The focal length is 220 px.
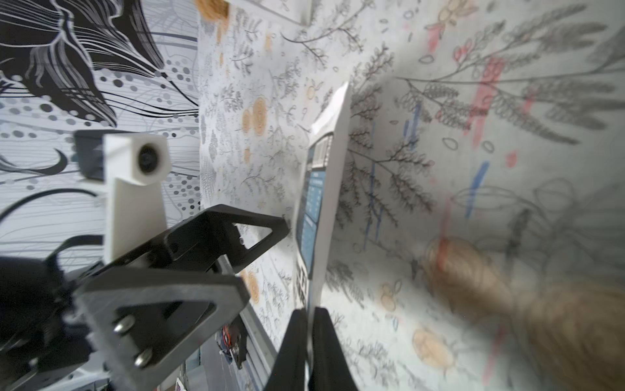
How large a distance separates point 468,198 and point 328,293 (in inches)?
4.48

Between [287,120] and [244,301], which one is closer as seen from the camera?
[244,301]

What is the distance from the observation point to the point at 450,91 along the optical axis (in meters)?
0.09

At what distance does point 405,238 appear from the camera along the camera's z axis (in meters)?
0.11

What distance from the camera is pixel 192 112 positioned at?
57.0 centimetres

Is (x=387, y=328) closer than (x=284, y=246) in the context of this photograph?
Yes

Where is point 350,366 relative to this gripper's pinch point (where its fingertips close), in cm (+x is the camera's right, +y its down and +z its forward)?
(2.8, 5.9, 5.5)

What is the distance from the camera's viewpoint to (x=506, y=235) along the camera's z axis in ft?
0.26

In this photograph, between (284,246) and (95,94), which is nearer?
(284,246)

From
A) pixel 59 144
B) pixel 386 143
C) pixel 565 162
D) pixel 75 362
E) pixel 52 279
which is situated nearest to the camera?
pixel 565 162

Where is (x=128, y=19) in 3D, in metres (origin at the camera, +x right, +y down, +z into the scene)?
(-0.382, -0.346, 0.459)

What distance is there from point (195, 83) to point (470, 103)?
2.080ft

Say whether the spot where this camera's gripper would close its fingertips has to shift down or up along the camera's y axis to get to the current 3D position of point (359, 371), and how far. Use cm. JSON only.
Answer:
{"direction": "down", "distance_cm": 5.7}

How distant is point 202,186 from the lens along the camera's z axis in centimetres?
53.1

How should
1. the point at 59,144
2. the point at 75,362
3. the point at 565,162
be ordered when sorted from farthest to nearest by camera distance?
the point at 59,144, the point at 75,362, the point at 565,162

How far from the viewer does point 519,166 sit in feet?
0.25

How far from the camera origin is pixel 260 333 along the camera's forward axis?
28.9 cm

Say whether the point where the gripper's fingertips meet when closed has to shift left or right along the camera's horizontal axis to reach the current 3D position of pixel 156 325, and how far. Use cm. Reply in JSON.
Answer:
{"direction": "left", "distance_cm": 9.4}

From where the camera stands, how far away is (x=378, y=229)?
0.407ft

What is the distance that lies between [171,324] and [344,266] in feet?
0.38

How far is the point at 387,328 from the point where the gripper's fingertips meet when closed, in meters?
0.06

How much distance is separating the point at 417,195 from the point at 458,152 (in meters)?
0.02

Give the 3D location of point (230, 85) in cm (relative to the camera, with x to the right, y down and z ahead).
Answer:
(-11.4, -14.9, 31.7)

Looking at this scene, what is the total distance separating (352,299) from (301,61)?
17.0 centimetres

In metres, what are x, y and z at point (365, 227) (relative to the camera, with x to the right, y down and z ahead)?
(0.034, 0.018, 0.132)

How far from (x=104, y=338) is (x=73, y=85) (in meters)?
0.56

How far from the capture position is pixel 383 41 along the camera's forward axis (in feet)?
0.38
